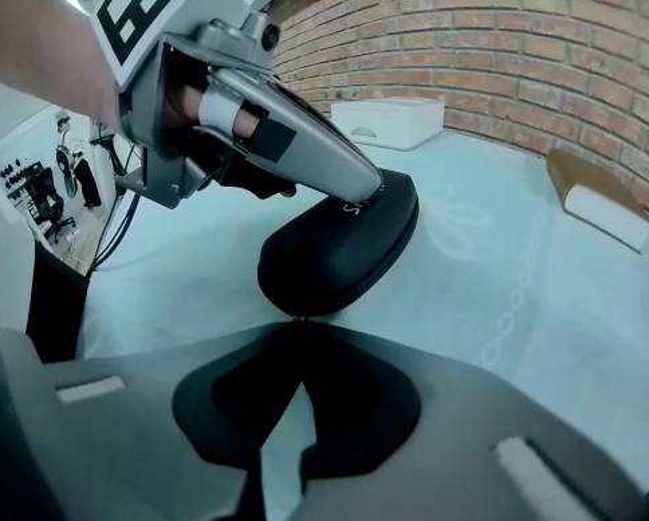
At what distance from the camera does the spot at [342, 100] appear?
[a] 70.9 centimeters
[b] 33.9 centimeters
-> [a] 70.9 centimeters
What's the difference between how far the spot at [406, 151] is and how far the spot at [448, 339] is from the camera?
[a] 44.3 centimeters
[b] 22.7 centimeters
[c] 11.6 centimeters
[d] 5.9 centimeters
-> [b] 22.7 centimeters
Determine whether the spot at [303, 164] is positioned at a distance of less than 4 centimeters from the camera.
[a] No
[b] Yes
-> [a] No
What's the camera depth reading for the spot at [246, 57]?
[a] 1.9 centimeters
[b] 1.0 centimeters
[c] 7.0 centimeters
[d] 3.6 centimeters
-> [c] 7.0 centimeters
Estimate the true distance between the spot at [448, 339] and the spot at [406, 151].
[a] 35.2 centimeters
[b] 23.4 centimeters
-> [a] 35.2 centimeters
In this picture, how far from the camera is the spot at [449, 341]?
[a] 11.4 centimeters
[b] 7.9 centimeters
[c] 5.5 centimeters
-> [a] 11.4 centimeters
